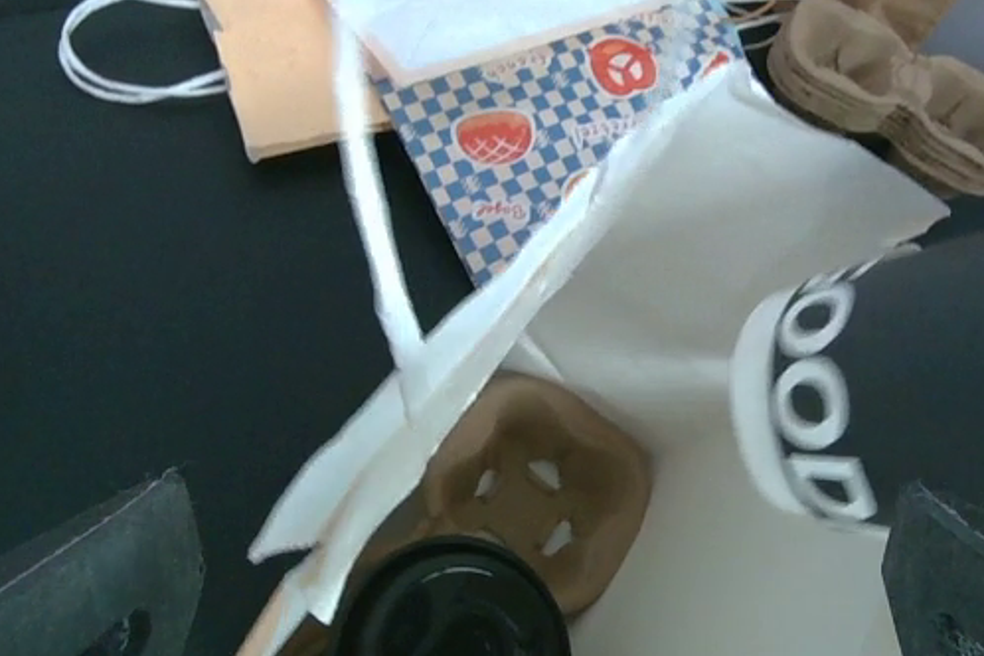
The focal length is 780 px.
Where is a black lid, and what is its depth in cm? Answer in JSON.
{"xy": [451, 641], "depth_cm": 26.3}
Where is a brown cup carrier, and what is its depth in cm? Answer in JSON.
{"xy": [957, 129], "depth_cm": 64.3}
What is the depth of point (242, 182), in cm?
47.8
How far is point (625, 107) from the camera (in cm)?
54.6
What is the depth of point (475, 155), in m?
0.501
